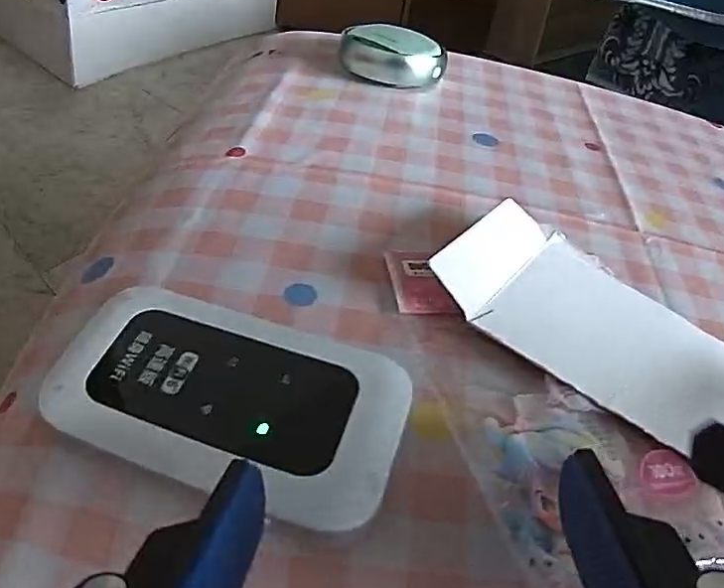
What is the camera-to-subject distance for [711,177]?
339 millimetres

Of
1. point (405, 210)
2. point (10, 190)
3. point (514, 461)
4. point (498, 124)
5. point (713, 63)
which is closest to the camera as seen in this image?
point (514, 461)

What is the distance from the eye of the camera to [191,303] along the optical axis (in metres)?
0.178

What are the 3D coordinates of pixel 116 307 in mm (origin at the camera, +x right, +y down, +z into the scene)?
(-73, 3, 173)

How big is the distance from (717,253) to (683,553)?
0.798 ft

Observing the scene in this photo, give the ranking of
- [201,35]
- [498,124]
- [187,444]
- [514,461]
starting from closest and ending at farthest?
[187,444] < [514,461] < [498,124] < [201,35]

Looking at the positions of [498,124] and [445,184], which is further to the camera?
[498,124]

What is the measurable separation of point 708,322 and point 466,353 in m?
0.116

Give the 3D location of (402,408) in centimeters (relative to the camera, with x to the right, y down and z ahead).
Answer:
(1.1, 3.0, 15.9)

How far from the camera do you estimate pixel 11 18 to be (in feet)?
4.476

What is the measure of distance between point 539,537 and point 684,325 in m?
0.123

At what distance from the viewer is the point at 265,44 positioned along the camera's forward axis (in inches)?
16.01

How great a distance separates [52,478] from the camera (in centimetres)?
14.6

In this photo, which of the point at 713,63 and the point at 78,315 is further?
the point at 713,63

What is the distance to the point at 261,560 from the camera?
0.138 metres

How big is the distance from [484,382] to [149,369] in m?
0.102

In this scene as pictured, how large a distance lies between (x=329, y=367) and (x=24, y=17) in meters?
1.613

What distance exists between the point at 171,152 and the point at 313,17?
1.375 m

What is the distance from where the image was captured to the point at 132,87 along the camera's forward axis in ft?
4.173

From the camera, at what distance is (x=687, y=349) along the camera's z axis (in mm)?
213

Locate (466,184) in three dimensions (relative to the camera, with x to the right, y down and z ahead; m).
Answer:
(0.048, -0.052, 0.280)

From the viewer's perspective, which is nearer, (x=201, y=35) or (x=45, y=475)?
(x=45, y=475)

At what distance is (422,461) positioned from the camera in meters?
0.166
